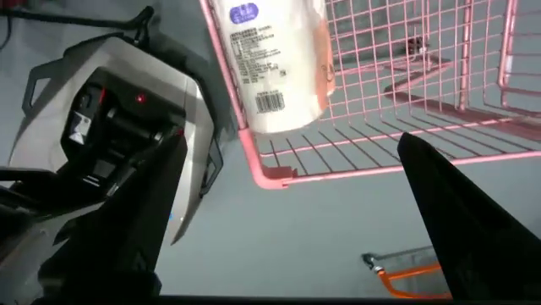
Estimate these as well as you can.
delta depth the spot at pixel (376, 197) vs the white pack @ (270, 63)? around 99.0cm
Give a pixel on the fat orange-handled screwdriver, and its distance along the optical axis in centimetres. The camera can't see the fat orange-handled screwdriver from here.
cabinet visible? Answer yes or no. no
